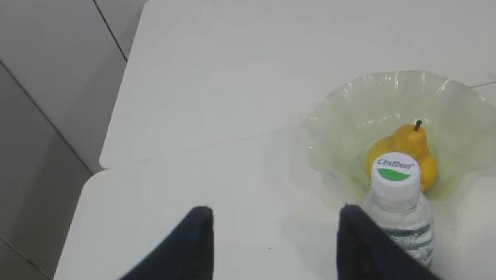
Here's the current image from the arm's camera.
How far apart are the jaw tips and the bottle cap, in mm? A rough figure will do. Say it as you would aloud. One hundred eighty-five millimetres
